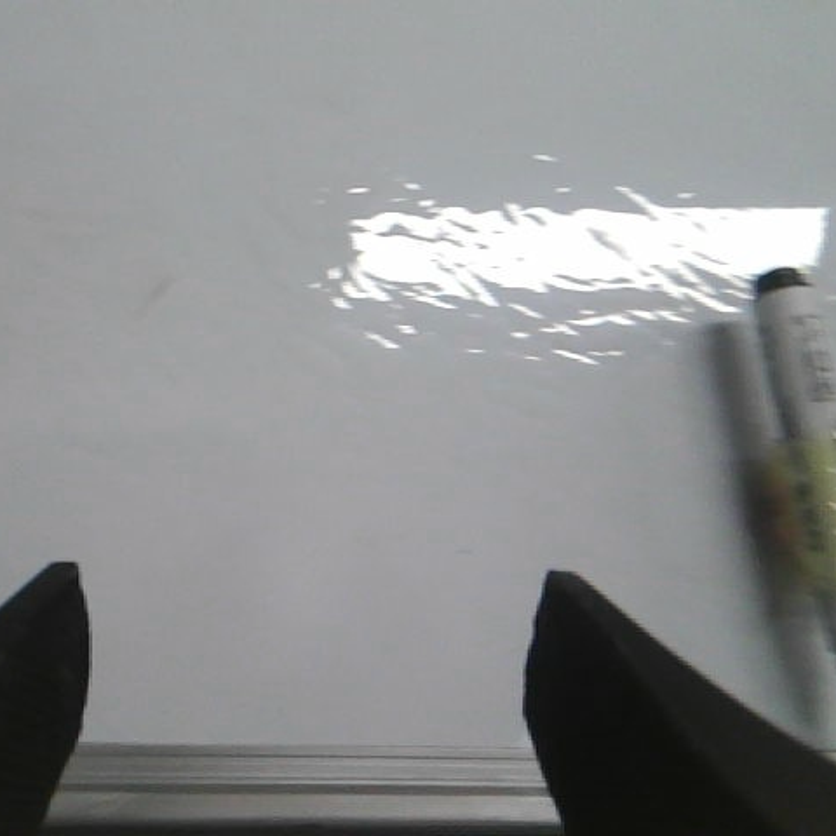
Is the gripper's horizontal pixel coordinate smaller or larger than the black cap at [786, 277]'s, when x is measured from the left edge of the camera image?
Smaller.

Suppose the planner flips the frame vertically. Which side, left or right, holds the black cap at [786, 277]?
Right.

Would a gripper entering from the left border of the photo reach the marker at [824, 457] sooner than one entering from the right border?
No.

